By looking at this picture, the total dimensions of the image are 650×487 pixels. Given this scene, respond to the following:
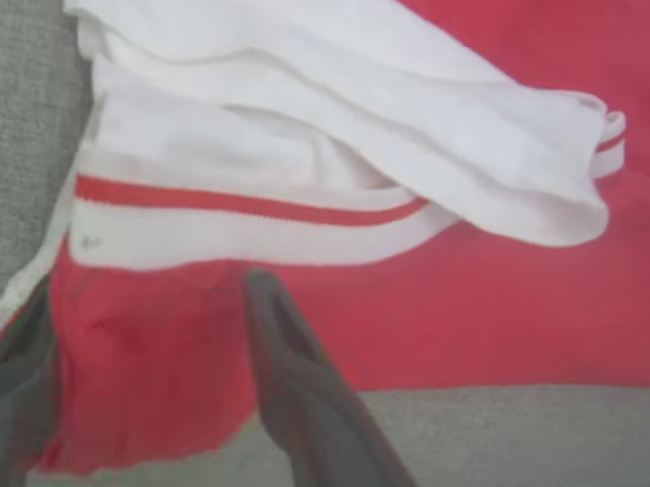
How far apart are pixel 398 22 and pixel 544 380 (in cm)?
13.3

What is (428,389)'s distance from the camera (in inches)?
6.98

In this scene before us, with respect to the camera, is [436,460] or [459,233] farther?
[436,460]

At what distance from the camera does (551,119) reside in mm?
166

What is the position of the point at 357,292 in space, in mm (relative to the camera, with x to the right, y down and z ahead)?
(8, 13, 149)

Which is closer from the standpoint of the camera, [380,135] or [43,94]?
[43,94]

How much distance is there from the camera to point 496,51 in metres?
0.177

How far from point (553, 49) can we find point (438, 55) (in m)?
0.065

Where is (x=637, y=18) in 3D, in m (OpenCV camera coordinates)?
(0.108, -0.080, 0.221)

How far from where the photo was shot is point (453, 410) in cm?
19.7

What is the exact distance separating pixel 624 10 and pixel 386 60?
0.408 feet

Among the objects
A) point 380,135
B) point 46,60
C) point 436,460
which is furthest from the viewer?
point 436,460

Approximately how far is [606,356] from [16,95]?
20.8 cm

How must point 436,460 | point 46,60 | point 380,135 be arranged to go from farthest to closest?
point 436,460, point 380,135, point 46,60

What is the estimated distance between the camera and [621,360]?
221 mm

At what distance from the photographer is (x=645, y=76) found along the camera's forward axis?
0.222 meters

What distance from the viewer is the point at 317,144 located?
0.419 ft

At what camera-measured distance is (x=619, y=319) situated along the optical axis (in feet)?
0.716

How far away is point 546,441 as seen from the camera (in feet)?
0.755

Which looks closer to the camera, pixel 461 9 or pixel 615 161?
pixel 461 9

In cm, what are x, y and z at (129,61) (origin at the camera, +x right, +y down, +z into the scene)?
(-4.0, -3.8, 10.6)

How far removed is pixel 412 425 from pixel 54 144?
142 mm

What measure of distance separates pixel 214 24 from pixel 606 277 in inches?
6.58
